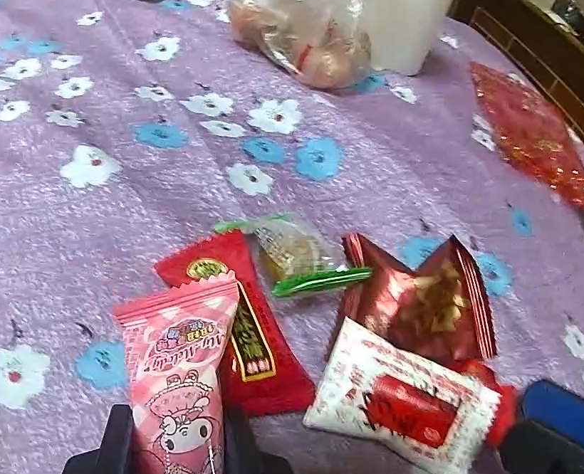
[INFO] the pink snack packet at <178, 415> distance from lens: 4.1 inches
[INFO] the white-and-red packet at <402, 408> depth (from camera): 5.4 inches
[INFO] camera-to-dark red nut packet at <424, 297> distance: 6.1 inches
[INFO] the white-and-red packet at <402, 408>–the pink snack packet at <178, 415> distance: 3.0 inches
[INFO] measured distance pixel <402, 104> to the dark red nut packet at <424, 297>: 7.7 inches
